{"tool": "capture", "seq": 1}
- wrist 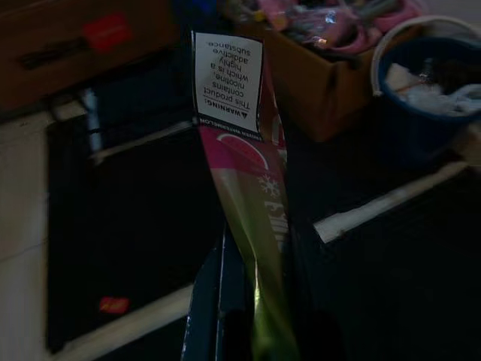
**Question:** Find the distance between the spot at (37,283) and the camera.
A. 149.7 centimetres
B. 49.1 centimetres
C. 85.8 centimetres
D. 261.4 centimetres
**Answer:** C

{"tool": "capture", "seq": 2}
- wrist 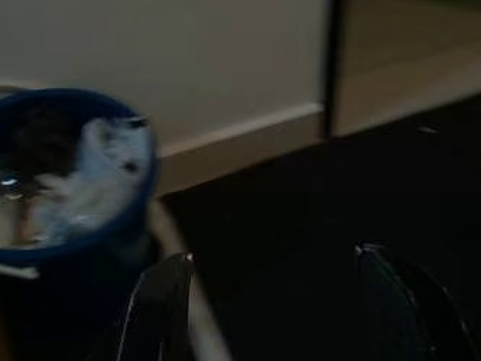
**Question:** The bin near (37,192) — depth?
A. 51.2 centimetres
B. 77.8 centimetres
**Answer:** B

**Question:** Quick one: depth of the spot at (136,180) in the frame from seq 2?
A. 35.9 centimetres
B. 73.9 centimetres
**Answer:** B

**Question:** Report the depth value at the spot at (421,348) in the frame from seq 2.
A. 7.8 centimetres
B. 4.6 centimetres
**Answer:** A

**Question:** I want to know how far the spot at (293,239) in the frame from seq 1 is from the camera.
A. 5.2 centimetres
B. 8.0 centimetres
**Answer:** B

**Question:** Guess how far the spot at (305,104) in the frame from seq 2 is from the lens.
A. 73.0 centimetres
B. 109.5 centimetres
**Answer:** B

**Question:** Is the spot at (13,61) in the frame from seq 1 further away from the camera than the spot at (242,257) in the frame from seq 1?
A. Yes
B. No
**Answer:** A

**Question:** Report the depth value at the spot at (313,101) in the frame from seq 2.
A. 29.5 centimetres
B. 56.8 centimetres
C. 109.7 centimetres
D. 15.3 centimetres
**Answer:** C

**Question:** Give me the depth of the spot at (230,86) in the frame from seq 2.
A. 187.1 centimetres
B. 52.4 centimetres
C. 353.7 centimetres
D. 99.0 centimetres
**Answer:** D

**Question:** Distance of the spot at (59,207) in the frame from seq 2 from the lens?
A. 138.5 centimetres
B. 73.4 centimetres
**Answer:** B

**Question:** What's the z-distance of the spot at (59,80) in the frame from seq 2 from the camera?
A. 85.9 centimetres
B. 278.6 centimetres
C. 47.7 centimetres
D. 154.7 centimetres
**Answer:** A

